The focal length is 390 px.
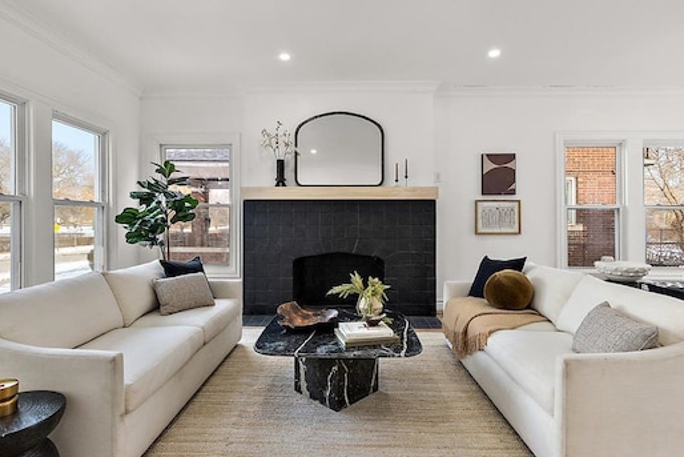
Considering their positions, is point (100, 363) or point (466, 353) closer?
point (100, 363)

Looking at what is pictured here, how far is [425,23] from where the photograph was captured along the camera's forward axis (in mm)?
3101

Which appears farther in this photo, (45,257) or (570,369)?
(45,257)

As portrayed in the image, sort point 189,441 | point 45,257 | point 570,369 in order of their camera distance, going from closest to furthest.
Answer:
1. point 570,369
2. point 189,441
3. point 45,257

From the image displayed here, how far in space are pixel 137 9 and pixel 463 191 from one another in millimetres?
3757

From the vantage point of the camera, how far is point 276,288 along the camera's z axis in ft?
15.2

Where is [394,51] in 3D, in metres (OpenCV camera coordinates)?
(0.50, -1.68, 3.65)

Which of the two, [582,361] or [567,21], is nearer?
[582,361]

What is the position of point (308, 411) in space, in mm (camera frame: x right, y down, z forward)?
(-197, 1083, 2369)

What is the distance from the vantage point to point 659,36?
3275mm

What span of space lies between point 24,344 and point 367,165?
3511 mm

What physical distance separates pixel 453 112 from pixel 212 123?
3007 mm

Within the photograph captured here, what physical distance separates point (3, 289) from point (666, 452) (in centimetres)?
431

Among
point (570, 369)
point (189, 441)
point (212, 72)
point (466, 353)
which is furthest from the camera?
point (212, 72)

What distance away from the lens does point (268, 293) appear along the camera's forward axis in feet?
15.2

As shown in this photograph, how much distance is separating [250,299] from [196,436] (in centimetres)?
256

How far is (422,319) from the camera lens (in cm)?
443

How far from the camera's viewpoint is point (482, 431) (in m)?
2.13

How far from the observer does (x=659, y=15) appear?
9.56 feet

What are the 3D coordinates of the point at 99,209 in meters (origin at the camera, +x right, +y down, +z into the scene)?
(-2.66, -0.21, 4.41)

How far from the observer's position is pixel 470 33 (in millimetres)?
3284

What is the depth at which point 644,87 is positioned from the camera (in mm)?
4553

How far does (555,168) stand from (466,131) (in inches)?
46.9
